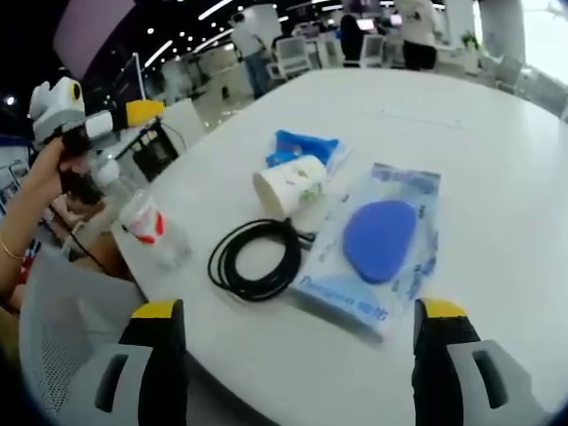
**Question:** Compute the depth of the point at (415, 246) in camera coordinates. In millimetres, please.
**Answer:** 193

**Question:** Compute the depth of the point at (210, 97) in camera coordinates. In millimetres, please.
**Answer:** 4203

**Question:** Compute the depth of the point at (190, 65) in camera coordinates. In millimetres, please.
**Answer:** 3716

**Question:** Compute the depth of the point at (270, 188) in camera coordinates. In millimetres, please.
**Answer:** 241

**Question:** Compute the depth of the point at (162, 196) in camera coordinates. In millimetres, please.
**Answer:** 442

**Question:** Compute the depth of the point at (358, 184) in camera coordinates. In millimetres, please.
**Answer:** 270

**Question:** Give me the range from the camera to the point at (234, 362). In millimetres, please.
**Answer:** 171

